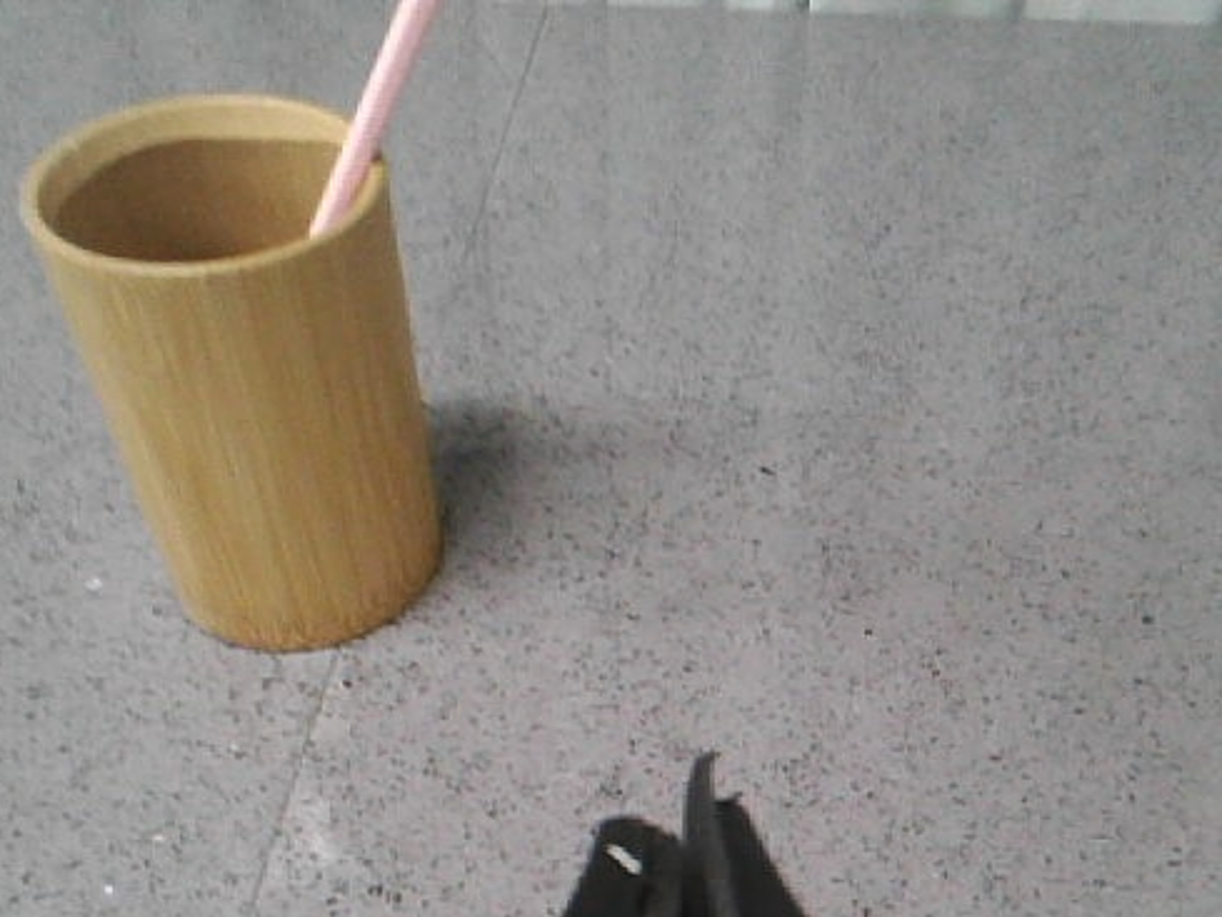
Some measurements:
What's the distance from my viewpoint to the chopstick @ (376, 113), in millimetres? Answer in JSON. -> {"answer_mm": 290}
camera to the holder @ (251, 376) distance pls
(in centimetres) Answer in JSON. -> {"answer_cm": 28.8}
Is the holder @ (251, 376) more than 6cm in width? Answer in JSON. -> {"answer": true}
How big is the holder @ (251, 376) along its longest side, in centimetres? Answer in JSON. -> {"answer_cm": 15.0}
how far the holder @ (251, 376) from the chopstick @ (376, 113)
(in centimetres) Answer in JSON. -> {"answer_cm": 6.8}
